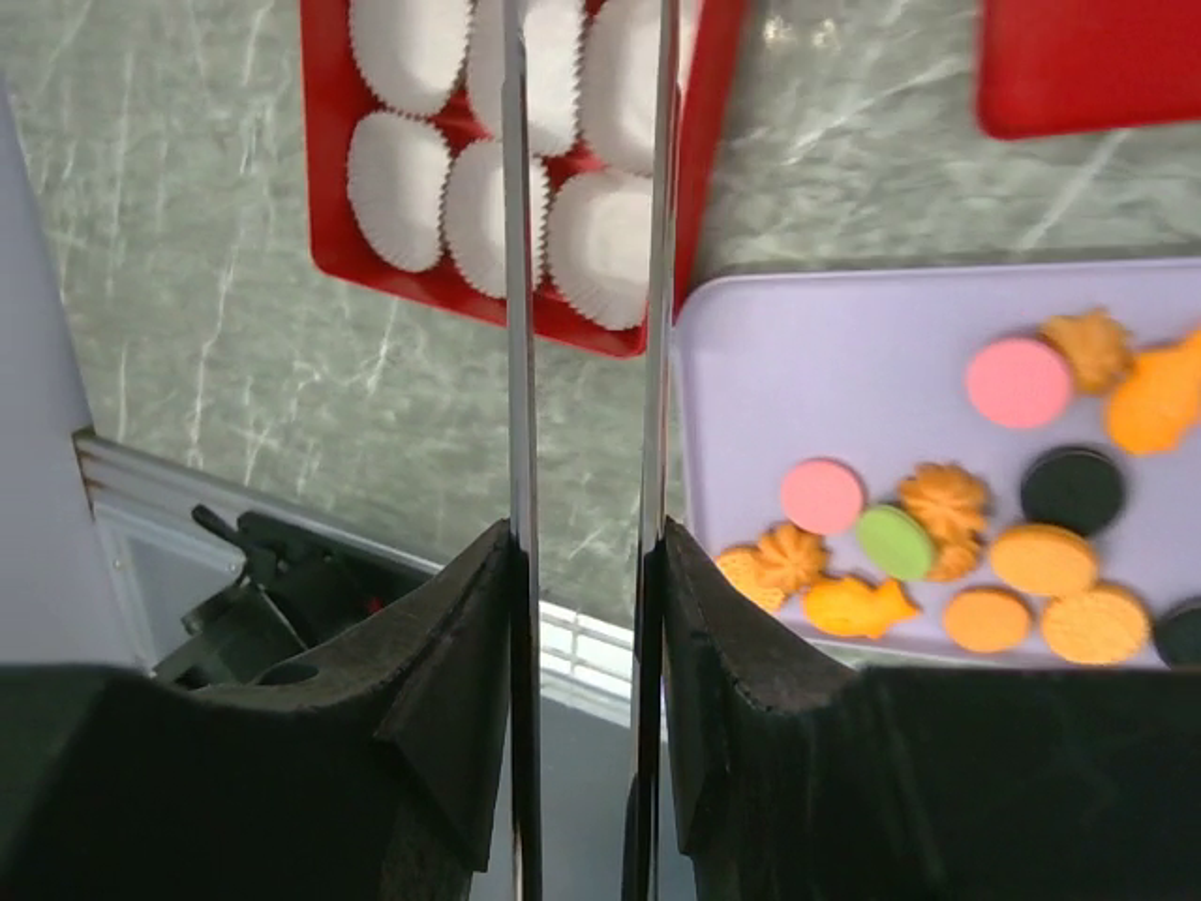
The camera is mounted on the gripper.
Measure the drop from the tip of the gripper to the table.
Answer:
26.6 centimeters
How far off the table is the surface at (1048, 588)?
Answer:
1.7 centimeters
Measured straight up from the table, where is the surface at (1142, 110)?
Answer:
0.0 centimeters
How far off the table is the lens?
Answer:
38.3 centimeters
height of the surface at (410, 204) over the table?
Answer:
2.8 centimeters
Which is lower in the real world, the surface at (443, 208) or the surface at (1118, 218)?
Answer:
the surface at (1118, 218)
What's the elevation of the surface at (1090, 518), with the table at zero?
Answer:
1.8 centimeters
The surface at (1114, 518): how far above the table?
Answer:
1.6 centimeters
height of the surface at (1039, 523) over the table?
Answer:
1.6 centimeters
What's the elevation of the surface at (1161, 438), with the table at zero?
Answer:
2.2 centimeters
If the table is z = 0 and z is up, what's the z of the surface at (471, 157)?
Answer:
2.6 centimeters
